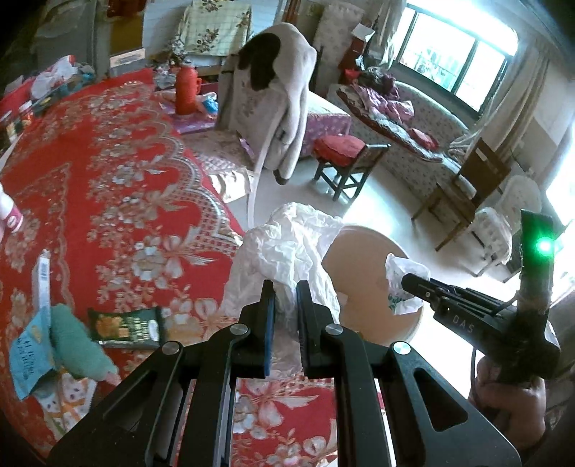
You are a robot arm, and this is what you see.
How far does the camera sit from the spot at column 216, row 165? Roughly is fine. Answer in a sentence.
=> I'd estimate 82 cm.
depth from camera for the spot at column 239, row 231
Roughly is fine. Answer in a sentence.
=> I'd estimate 32 cm.
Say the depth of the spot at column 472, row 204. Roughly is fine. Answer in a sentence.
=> The depth is 140 cm.
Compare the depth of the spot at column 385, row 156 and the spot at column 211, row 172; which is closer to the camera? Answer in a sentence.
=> The spot at column 211, row 172 is closer to the camera.
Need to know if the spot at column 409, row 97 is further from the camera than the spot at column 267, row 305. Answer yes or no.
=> Yes
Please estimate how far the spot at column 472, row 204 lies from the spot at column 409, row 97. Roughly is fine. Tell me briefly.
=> Roughly 160 cm.
